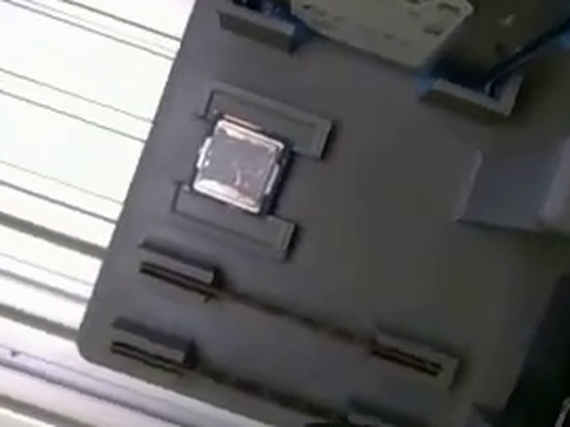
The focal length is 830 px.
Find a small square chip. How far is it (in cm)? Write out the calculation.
Position in the image: (242, 162)
Edge pixels: (199, 149), (276, 181)
Size in pixels = √((276 - 199)² + (181 - 149)²) = 83 px
Physical size ≈ 3.6 cm
Distance = focal length × physical size / size in pixels = 830 × 3.6 / 83 = 36.0 cm
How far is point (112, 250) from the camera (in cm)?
36.4
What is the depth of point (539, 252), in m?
0.37
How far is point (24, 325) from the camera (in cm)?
37.4
